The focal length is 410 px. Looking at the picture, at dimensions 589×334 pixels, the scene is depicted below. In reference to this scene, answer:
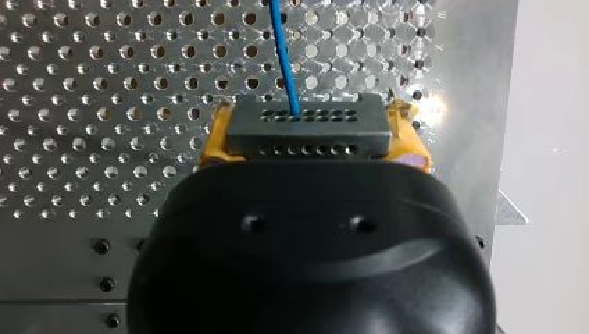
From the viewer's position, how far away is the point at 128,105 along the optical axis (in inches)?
11.09

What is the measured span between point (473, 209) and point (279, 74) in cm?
16.8

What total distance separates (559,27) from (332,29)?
156 mm

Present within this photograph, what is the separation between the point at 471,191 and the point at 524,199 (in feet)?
0.175

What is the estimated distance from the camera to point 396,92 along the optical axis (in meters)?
0.281

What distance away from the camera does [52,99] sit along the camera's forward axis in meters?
0.280

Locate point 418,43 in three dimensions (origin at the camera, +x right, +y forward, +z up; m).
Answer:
(0.082, 0.274, 0.084)

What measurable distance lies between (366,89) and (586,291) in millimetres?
257

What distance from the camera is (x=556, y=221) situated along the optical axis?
325 mm

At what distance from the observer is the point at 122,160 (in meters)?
0.292

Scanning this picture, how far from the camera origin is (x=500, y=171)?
0.312 metres

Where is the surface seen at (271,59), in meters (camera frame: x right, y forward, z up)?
(-0.015, 0.275, 0.074)

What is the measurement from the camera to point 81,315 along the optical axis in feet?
1.046

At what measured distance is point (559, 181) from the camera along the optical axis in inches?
12.41

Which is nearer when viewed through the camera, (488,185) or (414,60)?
(414,60)

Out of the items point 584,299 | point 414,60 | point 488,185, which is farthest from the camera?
point 584,299

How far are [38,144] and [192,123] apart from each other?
107 millimetres

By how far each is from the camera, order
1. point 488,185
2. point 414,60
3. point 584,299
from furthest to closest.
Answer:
point 584,299, point 488,185, point 414,60

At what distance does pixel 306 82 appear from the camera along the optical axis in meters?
0.280

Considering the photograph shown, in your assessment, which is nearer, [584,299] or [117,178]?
[117,178]

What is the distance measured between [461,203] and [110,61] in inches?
10.29

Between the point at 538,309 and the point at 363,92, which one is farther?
the point at 538,309

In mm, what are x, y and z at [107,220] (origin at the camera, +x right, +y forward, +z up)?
(-134, 301, -36)
